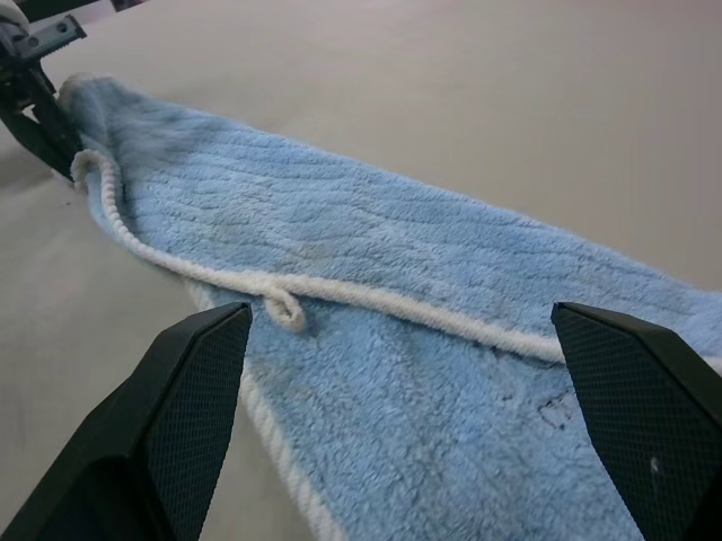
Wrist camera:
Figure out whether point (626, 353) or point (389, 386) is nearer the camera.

point (626, 353)

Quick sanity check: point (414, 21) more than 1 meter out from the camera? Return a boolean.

false

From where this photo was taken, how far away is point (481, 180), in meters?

approx. 0.239 meters

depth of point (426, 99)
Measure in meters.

approx. 0.307 meters

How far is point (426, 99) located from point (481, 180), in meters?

approx. 0.100 meters

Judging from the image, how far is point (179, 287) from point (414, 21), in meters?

approx. 0.342 meters

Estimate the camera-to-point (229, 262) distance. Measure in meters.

approx. 0.211 meters

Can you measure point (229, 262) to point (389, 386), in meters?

approx. 0.099 meters

